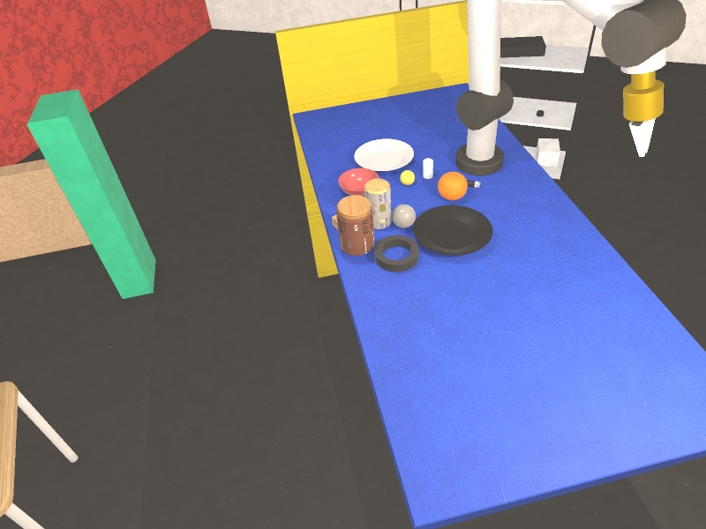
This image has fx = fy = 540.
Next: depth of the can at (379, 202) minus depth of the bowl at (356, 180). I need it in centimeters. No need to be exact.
-22
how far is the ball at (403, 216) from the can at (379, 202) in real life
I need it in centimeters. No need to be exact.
7
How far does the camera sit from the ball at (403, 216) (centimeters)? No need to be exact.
138
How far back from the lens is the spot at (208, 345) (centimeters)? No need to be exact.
226
